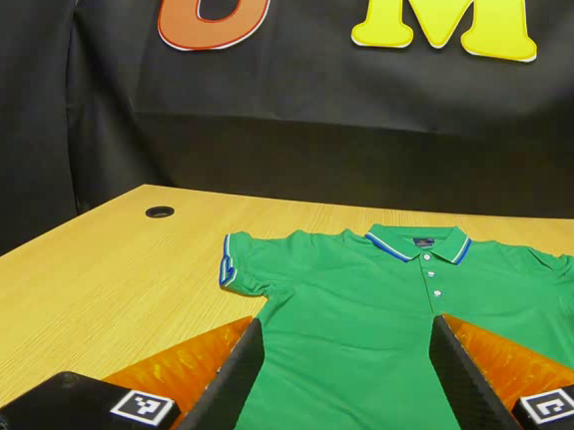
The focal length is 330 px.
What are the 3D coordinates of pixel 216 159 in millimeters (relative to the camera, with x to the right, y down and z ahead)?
(-151, -127, 647)

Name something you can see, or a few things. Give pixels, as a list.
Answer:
- green polo shirt (357,375)
- wooden table (68,285)

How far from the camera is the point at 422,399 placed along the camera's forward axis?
0.657 feet

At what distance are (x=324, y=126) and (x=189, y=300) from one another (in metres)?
0.414

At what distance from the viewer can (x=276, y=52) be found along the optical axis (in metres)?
0.527

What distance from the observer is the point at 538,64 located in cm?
40.0

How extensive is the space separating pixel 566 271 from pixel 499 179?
0.274 meters

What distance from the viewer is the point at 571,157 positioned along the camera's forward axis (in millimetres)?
462

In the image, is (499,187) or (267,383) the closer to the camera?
(267,383)

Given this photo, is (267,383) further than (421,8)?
No

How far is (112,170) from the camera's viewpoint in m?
0.723

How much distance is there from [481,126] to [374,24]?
0.973 feet

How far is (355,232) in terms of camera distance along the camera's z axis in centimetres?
52.6

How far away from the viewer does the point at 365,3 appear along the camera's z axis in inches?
17.65

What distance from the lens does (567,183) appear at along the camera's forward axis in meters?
0.490

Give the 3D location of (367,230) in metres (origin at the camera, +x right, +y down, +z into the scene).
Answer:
(0.125, 0.030, 0.489)

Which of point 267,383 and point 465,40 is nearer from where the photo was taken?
point 267,383

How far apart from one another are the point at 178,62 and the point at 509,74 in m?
0.670
